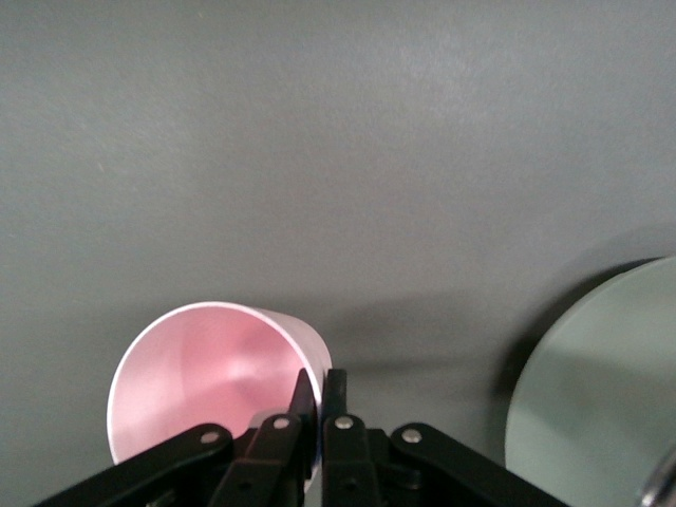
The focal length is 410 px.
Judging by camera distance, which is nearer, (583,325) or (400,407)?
(583,325)

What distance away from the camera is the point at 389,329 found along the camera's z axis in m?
0.280

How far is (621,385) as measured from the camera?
0.641 feet

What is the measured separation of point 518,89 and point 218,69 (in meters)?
0.191

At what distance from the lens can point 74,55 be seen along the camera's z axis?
26.0 centimetres

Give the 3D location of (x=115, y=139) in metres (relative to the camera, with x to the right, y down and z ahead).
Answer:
(-0.148, -0.076, 0.267)

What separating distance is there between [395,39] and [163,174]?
17.3cm

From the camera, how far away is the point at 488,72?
0.836 feet

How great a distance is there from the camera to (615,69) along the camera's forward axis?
25.2cm

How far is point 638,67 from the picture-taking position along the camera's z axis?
0.827ft

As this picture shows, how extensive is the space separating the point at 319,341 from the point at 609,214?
209mm

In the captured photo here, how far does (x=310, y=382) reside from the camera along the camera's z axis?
0.149 metres

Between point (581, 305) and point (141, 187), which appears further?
point (141, 187)

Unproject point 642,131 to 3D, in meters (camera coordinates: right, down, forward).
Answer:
(0.192, -0.079, 0.257)

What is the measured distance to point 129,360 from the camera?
0.508 feet

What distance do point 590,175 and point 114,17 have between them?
0.321m

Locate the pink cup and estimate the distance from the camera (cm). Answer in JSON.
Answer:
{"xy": [206, 385], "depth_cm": 18.6}
